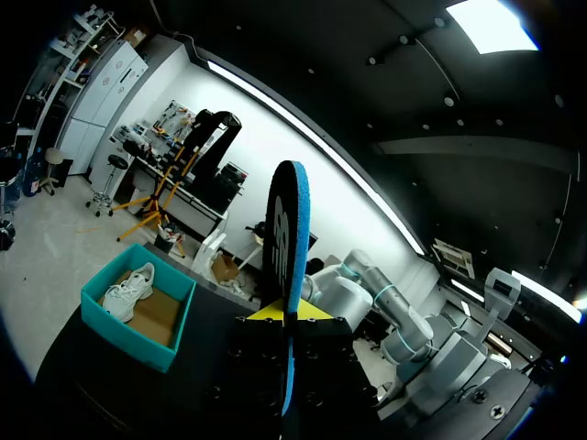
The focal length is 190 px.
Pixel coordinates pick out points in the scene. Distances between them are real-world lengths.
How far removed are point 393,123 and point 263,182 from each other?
2.251 metres

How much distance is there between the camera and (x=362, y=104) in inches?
93.24

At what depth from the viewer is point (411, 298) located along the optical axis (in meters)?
4.391

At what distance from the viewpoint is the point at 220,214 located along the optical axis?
2547 mm

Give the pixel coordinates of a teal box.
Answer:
(170, 334)

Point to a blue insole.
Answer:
(286,229)

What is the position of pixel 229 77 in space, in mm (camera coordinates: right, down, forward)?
(-924, -2183, 2152)

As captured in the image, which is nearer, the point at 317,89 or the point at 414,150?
the point at 414,150

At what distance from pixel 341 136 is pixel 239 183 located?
178.1 cm

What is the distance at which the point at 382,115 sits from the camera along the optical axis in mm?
2336

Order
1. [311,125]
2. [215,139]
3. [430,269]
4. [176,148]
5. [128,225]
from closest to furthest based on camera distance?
[128,225] < [176,148] < [215,139] < [311,125] < [430,269]

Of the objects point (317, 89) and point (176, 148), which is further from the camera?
point (317, 89)

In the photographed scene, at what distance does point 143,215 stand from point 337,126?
10.846ft

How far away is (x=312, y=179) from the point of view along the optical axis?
10.675 ft

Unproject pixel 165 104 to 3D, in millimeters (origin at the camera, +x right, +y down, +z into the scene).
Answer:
(-2137, -2023, 2283)

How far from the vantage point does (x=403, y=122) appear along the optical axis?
2118 mm

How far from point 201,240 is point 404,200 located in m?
3.922

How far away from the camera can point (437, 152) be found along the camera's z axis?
168.0 centimetres

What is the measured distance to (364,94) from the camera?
215.6cm
